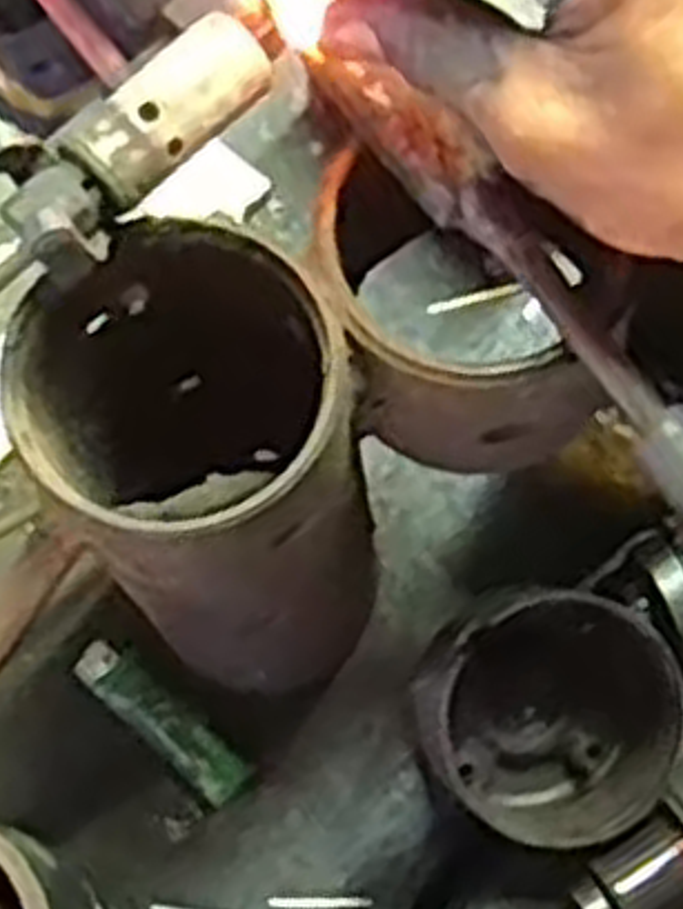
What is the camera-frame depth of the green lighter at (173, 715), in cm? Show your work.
Opposite edges: (86, 646), (239, 794)
Actual size across the view ≈ 8.2 cm
Size in pixels = √((239 - 86)² + (794 - 646)²) = 213 px
Focal length ≈ 1520 px
Distance from the camera = focal length · actual size / size in pixels = 1520 · 8.2 / 213 = 58.5 cm
